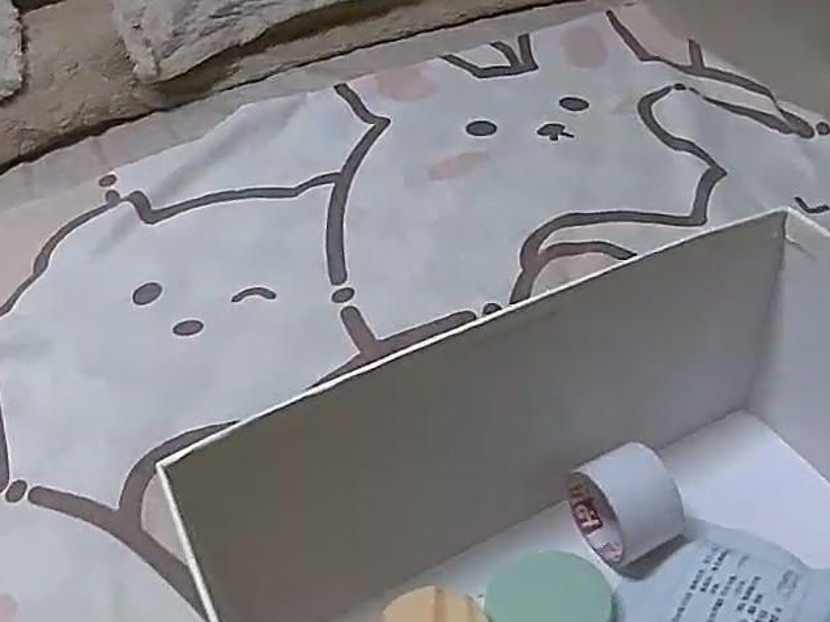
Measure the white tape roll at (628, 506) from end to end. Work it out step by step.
Actual span ≈ 4.2 cm
Opposite edges: (599, 456), (651, 550)
Span in the image = sqrt((651 - 599)^2 + (550 - 456)^2) = 107 px
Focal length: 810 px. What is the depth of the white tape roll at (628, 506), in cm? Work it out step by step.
Distance from the camera = focal length * actual span / span in the image = 810 * 4.2 / 107 = 31.8 cm
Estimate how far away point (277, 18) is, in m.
0.650
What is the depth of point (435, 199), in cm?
50.9
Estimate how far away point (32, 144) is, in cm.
59.3
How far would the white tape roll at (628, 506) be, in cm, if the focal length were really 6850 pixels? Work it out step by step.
Distance from the camera = focal length * actual span / span in the image = 6850 * 4.2 / 107 = 268.9 cm
